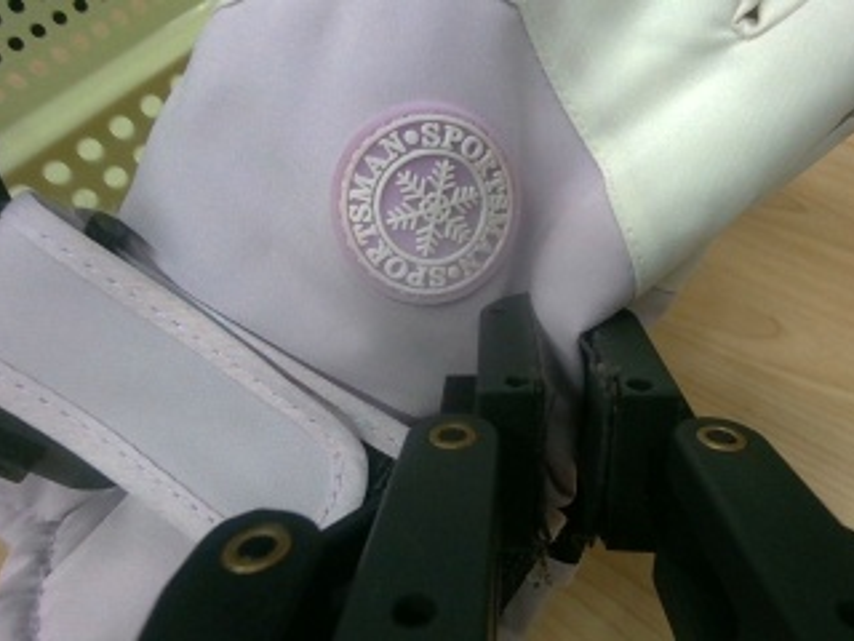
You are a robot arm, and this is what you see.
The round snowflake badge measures 27 mm across.
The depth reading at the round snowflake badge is 89 mm.
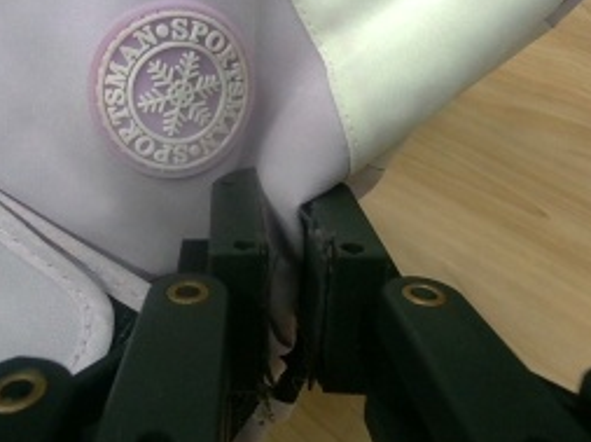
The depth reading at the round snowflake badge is 90 mm.
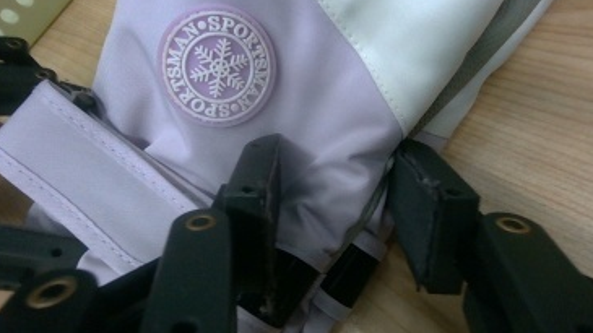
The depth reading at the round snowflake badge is 90 mm.
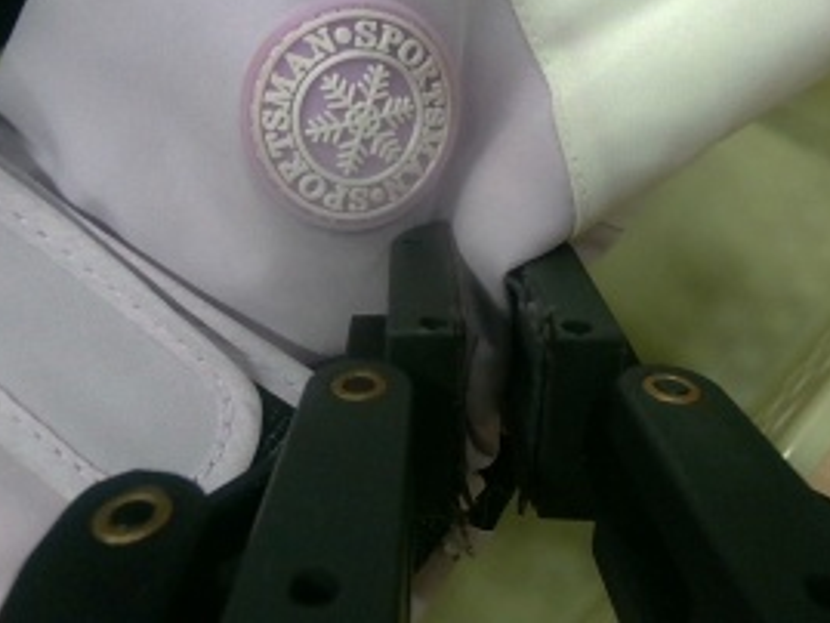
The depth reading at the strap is 85 mm.
